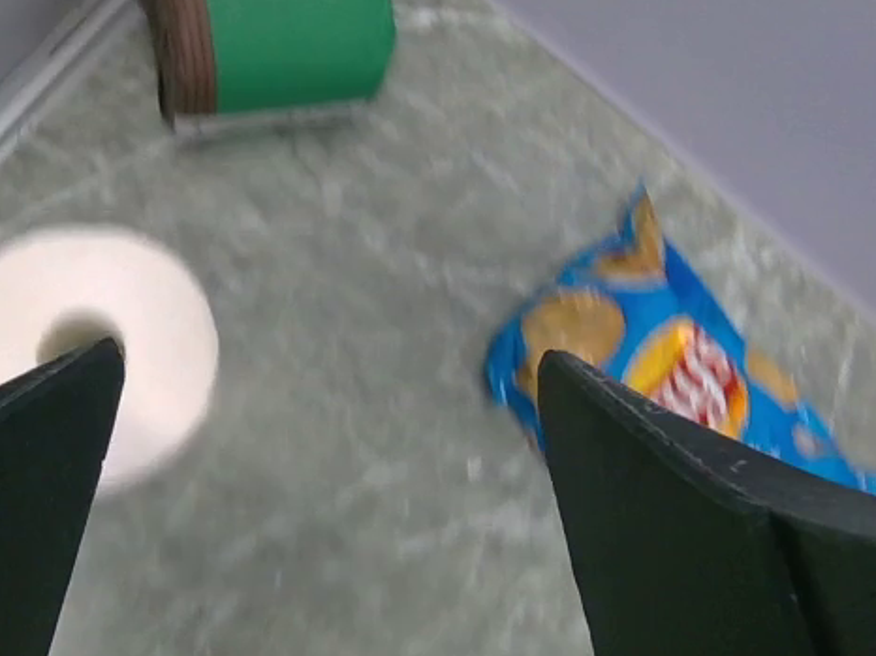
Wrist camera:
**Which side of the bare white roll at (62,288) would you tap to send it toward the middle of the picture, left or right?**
Left

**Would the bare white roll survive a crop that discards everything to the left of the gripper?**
No

